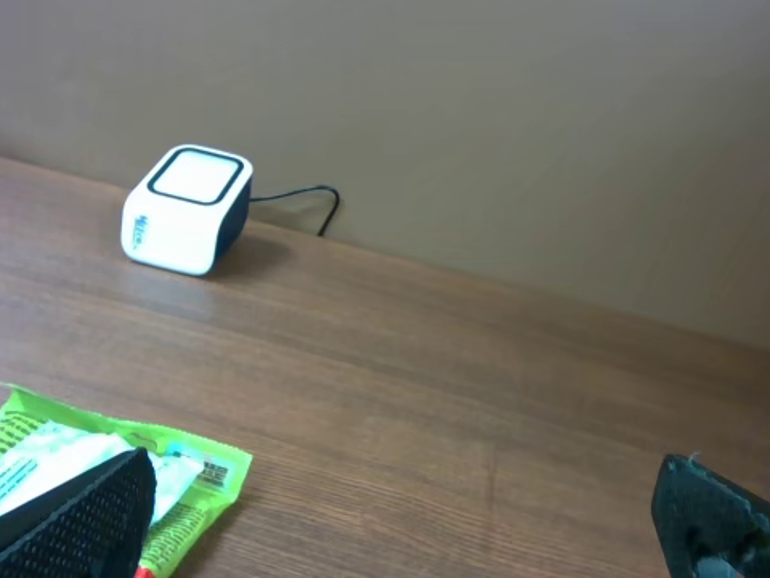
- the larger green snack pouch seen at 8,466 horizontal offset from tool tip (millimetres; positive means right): -180
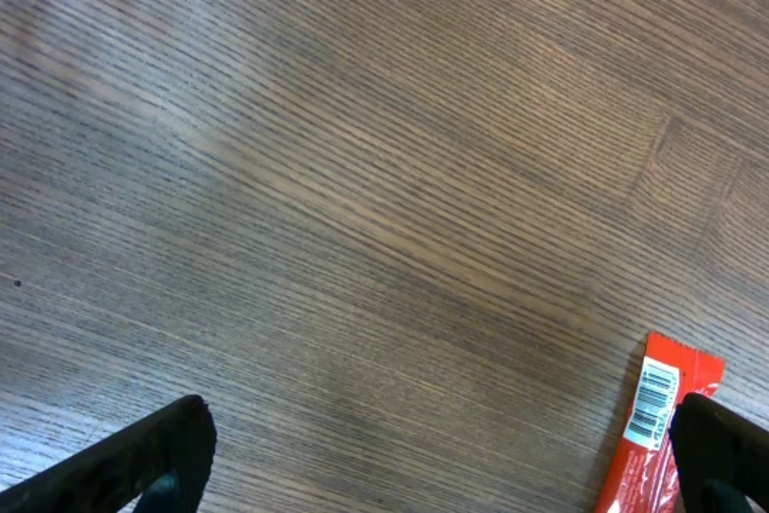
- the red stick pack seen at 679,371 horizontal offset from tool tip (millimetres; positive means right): 92
